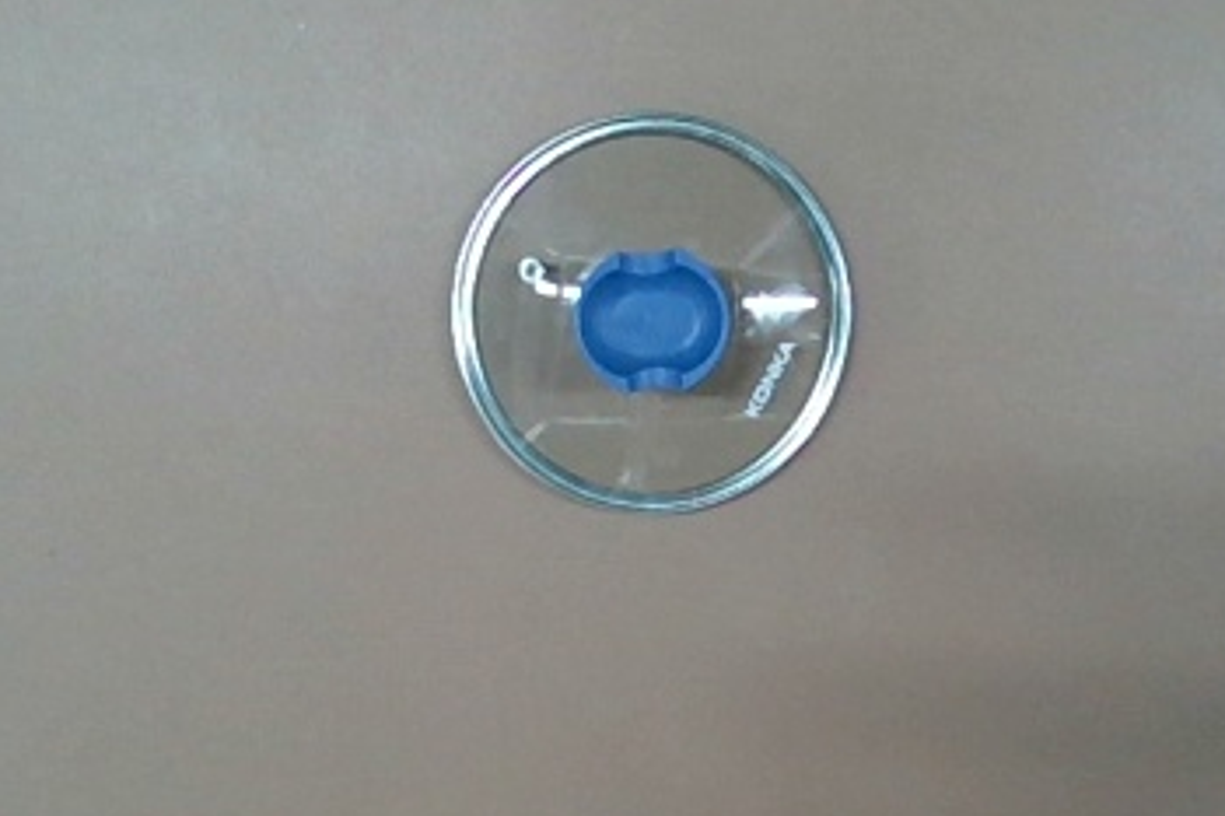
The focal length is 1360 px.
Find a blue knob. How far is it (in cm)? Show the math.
Location: (652, 309)
Edges: (575, 320), (729, 320)
Span in pixels = 729 - 575 = 154 px
Physical span ≈ 6.3 cm
Depth = focal length * physical span / span in pixels = 1360 * 6.3 / 154 = 55.6 cm
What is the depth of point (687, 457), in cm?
61.1
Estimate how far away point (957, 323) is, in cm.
60.1
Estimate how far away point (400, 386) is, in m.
0.606
